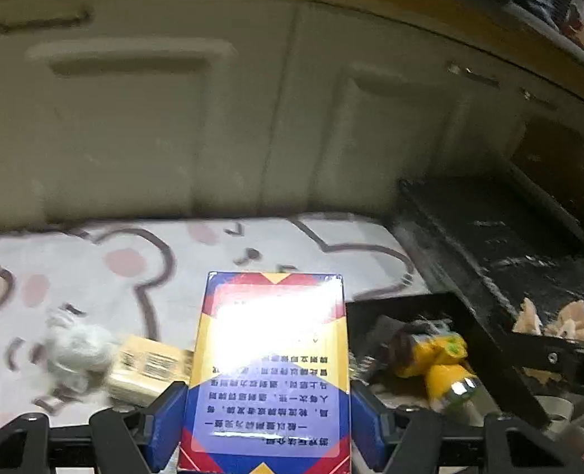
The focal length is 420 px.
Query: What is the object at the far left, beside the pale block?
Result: a crumpled white item
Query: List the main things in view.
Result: printed box, crumpled white item, pale yellow block, black container, yellow items, patterned cloth
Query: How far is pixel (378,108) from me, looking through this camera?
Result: about 54.0 cm
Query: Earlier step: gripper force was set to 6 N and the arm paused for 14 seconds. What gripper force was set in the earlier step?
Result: The gripper force was set to 6 N.
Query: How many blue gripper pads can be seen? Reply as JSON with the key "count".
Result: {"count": 2}
